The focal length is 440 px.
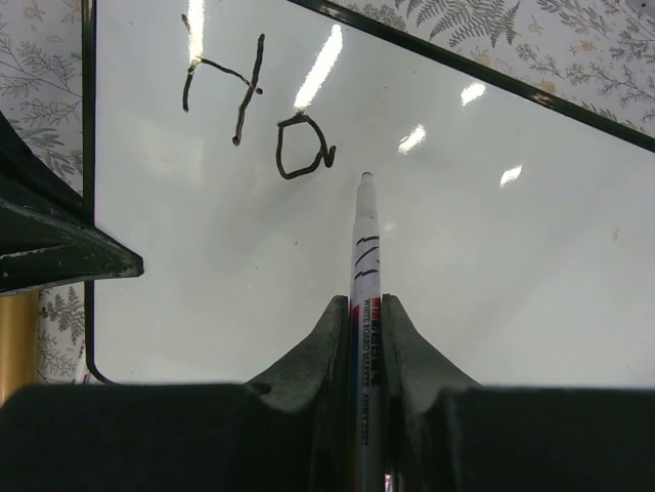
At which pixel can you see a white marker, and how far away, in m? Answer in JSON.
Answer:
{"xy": [364, 241], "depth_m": 0.145}

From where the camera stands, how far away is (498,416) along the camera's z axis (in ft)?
0.10

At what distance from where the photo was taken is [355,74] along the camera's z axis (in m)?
0.19

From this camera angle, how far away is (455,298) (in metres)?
0.28

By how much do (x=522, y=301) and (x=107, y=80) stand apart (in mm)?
261

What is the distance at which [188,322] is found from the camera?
1.086 feet

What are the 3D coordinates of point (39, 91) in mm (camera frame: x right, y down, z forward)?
(-243, -131, 398)

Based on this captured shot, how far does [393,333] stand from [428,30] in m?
0.41

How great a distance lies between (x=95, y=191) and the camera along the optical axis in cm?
25.2

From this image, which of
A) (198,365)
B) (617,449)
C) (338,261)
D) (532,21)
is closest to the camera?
(617,449)

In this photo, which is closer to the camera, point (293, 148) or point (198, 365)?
point (293, 148)

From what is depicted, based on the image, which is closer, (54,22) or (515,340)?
(515,340)

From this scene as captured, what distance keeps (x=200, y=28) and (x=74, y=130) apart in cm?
26.1

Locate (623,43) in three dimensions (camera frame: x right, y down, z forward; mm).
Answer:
(320, -219, 448)

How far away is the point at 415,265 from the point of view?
0.894ft

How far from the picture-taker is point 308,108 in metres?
0.21

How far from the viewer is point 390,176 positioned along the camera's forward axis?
0.24 m

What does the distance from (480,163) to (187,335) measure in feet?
0.80
